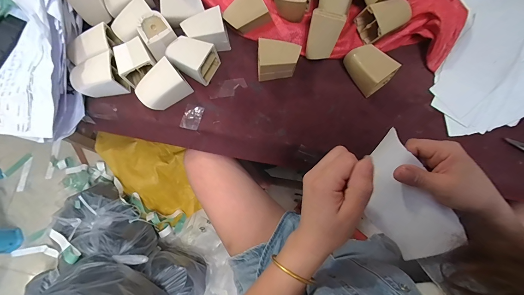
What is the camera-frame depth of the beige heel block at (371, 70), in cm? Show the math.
Edges: (361, 93), (400, 63)
Physical size across the line of sight ≈ 8.6 cm
Apparent size = √((400 - 361)² + (93 - 63)²) = 49 px
Focal length ≈ 260 px
Depth = focal length · physical size / apparent size = 260 · 8.6 / 49 = 45.6 cm
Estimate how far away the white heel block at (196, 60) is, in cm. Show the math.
Edges: (170, 43), (216, 71)
Physical size across the line of sight ≈ 9.6 cm
Apparent size = √((216 - 170)² + (71 - 43)²) = 54 px
Depth = focal length · physical size / apparent size = 260 · 9.6 / 54 = 46.2 cm
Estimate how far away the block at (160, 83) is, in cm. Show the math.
Edges: (144, 105), (179, 73)
Physical size across the line of sight ≈ 8.4 cm
Apparent size = √((179 - 144)² + (105 - 73)²) = 47 px
Depth = focal length · physical size / apparent size = 260 · 8.4 / 47 = 46.5 cm
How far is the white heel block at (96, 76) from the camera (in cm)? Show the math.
Edges: (74, 89), (115, 68)
Physical size across the line of sight ≈ 8.2 cm
Apparent size = √((115 - 74)² + (89 - 68)²) = 46 px
Depth = focal length · physical size / apparent size = 260 · 8.2 / 46 = 46.3 cm
